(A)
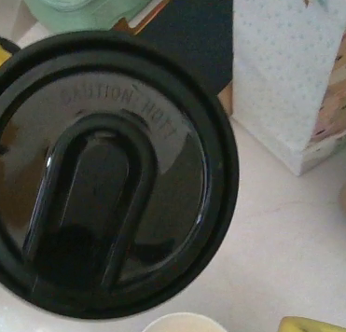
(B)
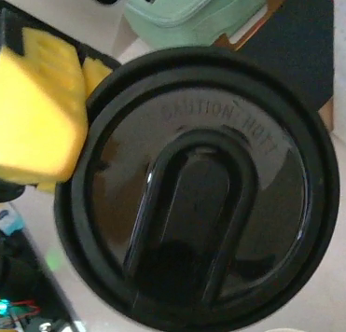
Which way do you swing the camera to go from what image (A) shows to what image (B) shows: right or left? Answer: Left
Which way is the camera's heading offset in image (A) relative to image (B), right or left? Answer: Right
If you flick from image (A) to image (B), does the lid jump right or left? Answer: Right
